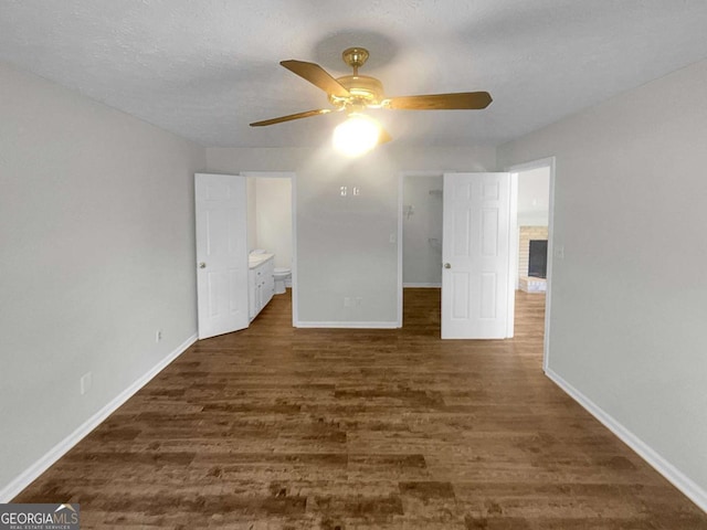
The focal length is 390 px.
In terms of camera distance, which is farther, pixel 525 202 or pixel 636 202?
pixel 525 202

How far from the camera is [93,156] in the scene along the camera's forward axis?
2.74 m

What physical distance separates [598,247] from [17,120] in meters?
3.80

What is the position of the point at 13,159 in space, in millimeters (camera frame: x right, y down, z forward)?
(-1820, -565, 2092)

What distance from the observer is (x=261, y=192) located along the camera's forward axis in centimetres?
784

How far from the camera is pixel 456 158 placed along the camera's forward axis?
193 inches

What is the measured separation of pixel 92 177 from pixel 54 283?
80cm

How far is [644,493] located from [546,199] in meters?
6.41

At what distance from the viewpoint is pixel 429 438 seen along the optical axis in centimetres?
261

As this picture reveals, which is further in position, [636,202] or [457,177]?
[457,177]

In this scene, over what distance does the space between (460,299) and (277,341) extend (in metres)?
2.21

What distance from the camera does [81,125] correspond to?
2621 millimetres

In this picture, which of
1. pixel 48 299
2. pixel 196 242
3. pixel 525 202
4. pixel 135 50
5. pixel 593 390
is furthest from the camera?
pixel 525 202

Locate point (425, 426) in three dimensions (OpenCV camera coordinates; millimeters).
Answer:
(512, 1145, 2762)

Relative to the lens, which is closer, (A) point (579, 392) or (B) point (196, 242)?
(A) point (579, 392)

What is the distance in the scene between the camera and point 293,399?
10.4 ft

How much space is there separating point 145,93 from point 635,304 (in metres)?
3.56

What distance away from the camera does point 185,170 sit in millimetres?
4273

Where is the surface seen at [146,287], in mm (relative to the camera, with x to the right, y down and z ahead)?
(-1844, 202, 3477)

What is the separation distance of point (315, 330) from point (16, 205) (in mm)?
3412

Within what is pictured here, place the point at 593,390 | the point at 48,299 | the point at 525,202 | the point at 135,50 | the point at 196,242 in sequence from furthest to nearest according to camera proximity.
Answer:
1. the point at 525,202
2. the point at 196,242
3. the point at 593,390
4. the point at 48,299
5. the point at 135,50

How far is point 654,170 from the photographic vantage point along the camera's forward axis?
2375 millimetres

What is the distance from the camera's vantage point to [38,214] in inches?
88.4
